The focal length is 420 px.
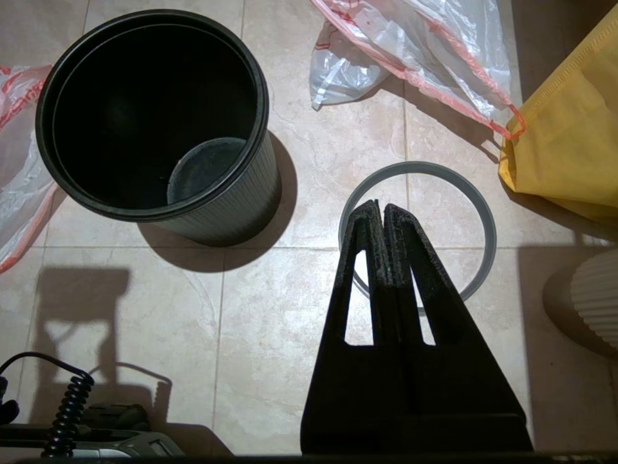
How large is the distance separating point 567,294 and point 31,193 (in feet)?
2.818

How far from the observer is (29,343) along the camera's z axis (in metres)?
0.703

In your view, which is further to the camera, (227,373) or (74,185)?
(227,373)

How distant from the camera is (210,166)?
28.96 inches

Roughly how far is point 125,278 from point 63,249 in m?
0.123

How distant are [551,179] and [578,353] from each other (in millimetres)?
281

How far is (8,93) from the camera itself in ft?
2.222

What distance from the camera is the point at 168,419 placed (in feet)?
2.134

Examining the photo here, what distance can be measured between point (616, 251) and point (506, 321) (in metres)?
0.196

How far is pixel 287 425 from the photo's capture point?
0.630 m

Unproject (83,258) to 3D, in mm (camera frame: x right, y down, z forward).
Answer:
(-376, 44, 727)

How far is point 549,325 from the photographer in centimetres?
62.7

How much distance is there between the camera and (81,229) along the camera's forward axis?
0.742m

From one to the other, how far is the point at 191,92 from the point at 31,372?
1.670 feet

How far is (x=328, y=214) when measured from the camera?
0.703m

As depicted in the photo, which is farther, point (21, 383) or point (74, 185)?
point (21, 383)

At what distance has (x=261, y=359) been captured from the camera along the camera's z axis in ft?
2.155

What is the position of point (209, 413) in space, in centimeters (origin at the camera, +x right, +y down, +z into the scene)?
(-15.0, 27.7, 64.4)

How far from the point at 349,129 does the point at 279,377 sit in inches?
16.99

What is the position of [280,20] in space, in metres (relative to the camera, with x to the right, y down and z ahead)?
(-0.052, -0.397, 0.782)

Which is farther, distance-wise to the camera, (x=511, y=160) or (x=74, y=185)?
(x=511, y=160)
